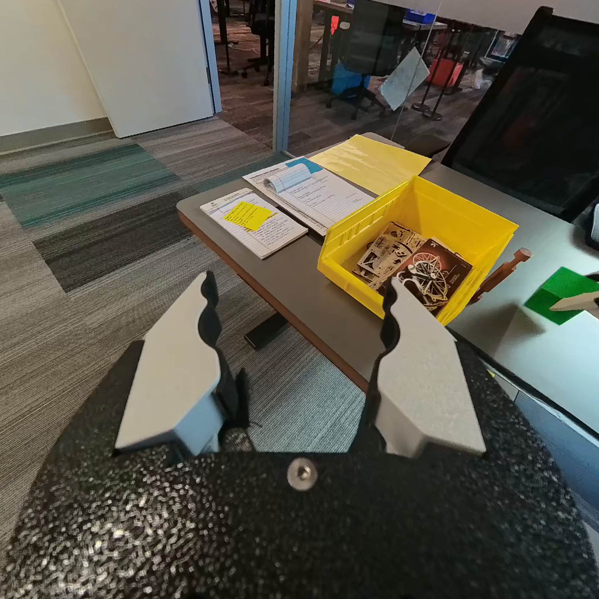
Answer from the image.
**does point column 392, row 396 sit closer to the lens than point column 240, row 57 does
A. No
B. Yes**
B.

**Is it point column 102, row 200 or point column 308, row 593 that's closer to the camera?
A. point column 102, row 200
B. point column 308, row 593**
B.

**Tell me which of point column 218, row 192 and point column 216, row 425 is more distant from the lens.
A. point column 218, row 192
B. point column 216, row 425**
A.

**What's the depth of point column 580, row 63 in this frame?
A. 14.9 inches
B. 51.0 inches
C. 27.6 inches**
C.

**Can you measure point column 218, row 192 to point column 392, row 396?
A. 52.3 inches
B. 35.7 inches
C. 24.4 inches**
C.

